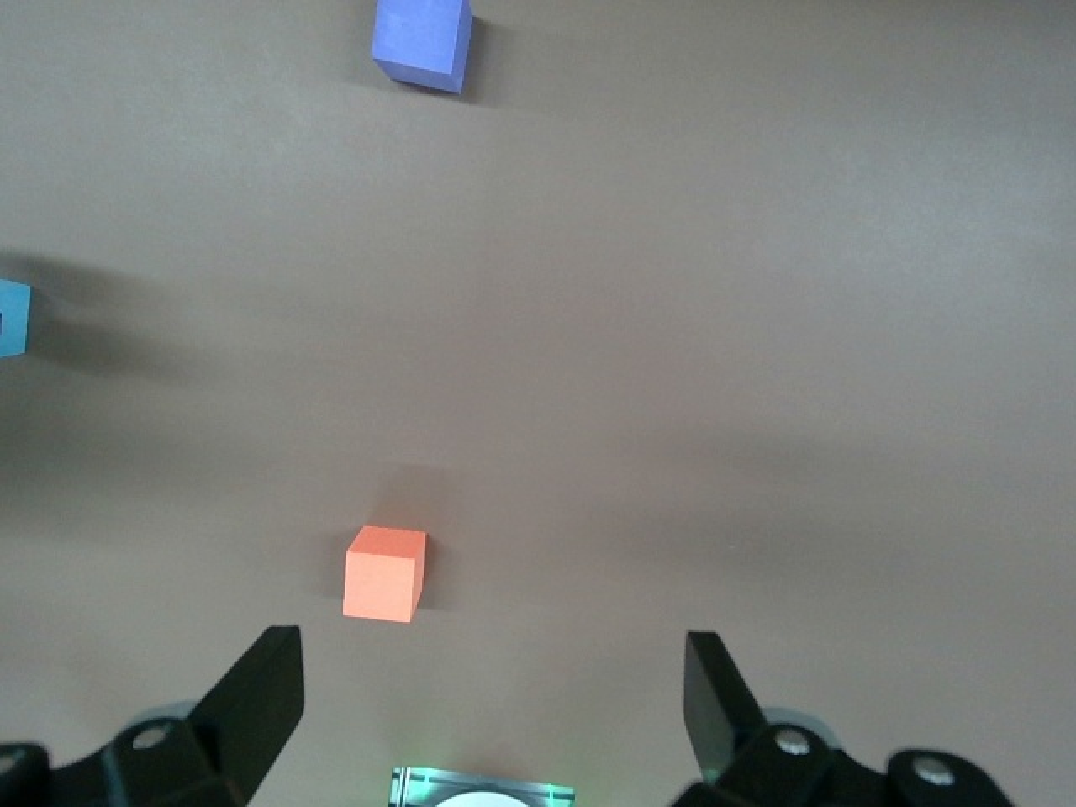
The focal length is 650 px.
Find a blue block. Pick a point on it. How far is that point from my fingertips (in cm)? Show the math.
Where the fingertips would meet: at (499, 643), depth: about 16.4 cm
Blue block: at (12, 293), depth: about 55.0 cm
Ahead = object depth - fingertip depth = 55.0 - 16.4 = 38.6 cm
Right of the fingertips: about -44.1 cm
Down from the fingertips: about -15.6 cm
Straight-line distance = sqrt(ahead^2 + right^2 + down^2) = sqrt(38.6^2 + (-44.1)^2 + (-15.6)^2) = 60.6 cm
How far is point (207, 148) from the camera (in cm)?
53.8
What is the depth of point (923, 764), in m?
0.096
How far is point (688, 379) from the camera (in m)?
0.587
